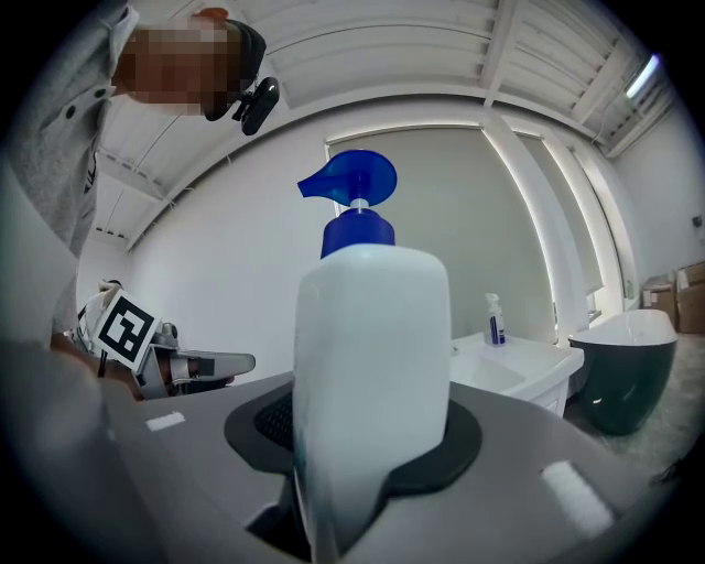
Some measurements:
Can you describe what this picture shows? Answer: A white pump bottle with a blue top is close to the camera in a white room, with a person wearing a cap at the left and a sink and bathtub at the right.
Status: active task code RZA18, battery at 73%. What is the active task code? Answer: The active task code is RZA18.
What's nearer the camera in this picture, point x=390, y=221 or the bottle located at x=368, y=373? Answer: The bottle located at x=368, y=373
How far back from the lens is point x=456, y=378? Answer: 45.7 centimeters
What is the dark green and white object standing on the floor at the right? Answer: A freestanding bathtub
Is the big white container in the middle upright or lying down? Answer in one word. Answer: Upright
